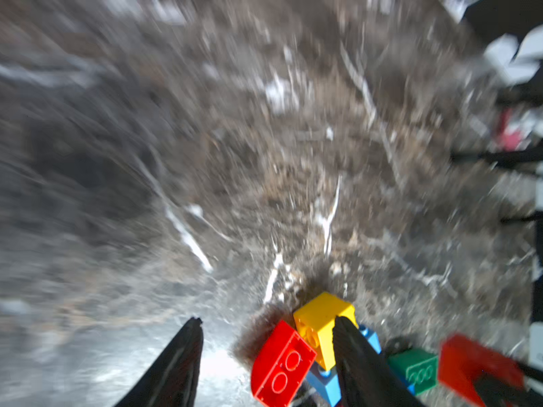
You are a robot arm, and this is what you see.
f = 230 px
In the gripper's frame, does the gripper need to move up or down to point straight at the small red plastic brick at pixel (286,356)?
down

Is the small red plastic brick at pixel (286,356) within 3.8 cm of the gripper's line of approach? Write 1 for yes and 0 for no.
0

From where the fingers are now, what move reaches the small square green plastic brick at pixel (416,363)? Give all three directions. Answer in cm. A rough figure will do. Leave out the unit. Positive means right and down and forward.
(16, 17, 8)

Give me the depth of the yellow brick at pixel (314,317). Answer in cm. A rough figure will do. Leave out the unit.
18

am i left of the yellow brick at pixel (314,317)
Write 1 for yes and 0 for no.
1

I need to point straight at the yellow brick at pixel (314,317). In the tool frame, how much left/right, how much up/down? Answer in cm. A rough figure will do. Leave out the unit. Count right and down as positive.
(4, 8)

